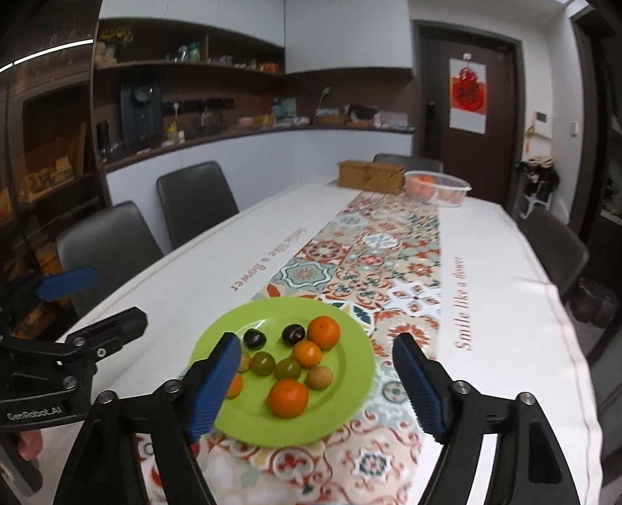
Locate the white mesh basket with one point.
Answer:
[438,188]

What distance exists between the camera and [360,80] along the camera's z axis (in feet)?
5.696

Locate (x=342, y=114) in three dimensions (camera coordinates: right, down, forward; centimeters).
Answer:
(26.3, -119.0, 193.4)

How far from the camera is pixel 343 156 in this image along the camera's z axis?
6.122 feet

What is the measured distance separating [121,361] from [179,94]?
1642 mm

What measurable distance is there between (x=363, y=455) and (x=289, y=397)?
0.308 feet

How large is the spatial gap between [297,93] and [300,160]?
2.398 ft

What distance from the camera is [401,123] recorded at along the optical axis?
174.8 centimetres

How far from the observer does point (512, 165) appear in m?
1.561

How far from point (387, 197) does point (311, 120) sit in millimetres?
1562

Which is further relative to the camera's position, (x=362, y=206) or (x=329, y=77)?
(x=329, y=77)

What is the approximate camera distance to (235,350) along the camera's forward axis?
0.363ft

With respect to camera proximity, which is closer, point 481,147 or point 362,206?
point 362,206

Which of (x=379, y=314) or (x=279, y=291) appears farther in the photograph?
(x=279, y=291)

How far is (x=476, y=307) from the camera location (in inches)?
13.67

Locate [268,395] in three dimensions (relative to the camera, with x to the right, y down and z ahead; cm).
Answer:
(-4.3, 14.0, 21.8)

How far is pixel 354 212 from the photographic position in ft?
2.406

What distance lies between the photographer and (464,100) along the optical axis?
1.584 m

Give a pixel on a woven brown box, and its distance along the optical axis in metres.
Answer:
(370,174), 0.914 metres
